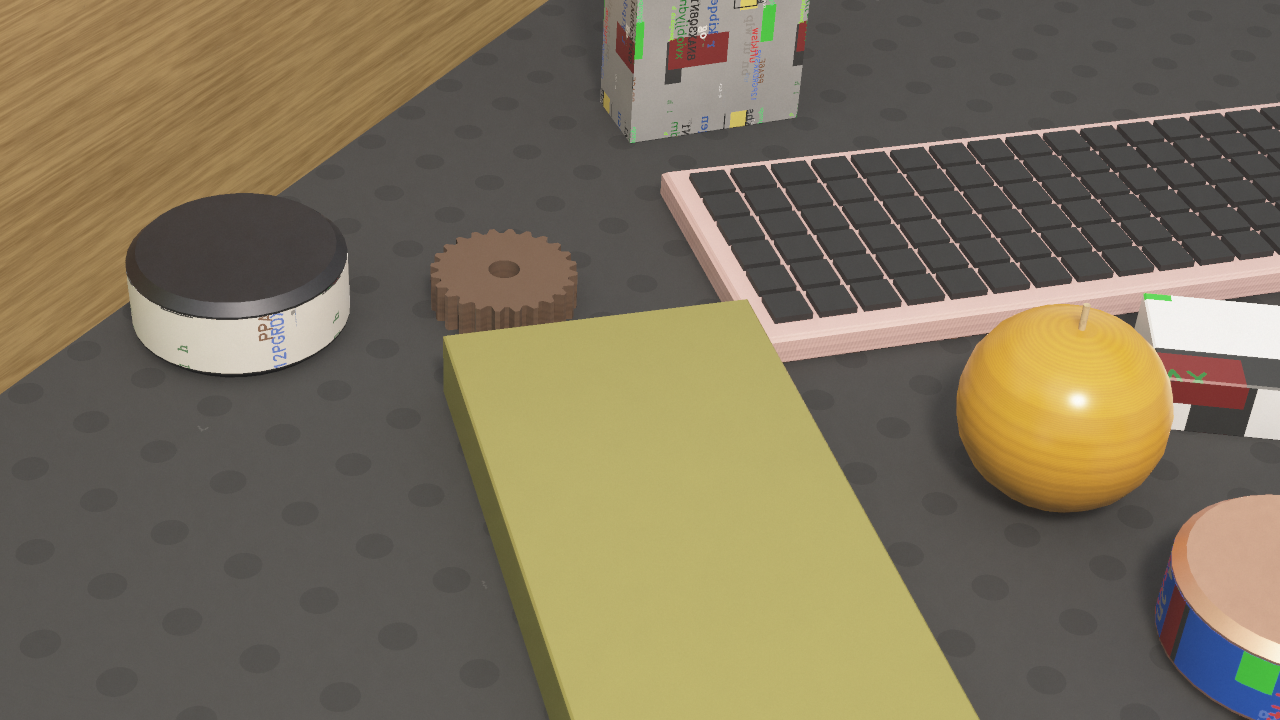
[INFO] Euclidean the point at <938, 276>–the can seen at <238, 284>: 28.1 cm
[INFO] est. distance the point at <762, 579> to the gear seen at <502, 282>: 20.3 cm
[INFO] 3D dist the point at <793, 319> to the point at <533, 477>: 15.3 cm
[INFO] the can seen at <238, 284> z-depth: 74.2 cm
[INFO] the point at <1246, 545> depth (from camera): 65.1 cm
